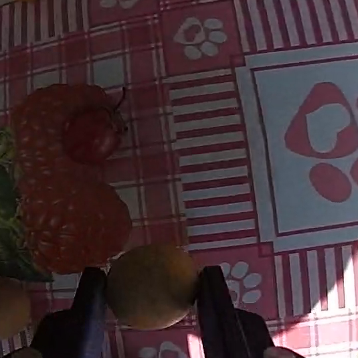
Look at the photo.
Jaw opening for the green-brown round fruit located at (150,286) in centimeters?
approx. 2.5cm

